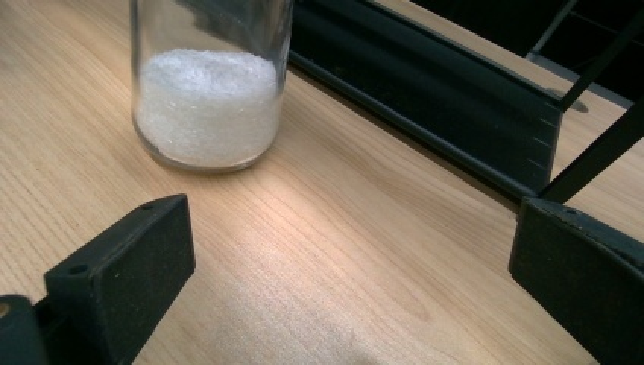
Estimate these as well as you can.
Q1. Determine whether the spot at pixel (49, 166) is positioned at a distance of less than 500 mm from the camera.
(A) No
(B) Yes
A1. (B)

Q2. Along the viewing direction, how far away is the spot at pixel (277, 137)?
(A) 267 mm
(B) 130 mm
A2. (A)

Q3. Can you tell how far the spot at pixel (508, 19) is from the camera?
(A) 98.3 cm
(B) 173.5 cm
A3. (B)

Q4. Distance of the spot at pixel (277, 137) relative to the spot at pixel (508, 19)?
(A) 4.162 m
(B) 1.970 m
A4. (B)

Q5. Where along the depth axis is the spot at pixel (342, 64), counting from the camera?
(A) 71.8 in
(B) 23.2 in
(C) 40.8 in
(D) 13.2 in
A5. (D)

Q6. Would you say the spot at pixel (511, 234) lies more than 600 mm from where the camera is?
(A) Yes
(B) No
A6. (B)

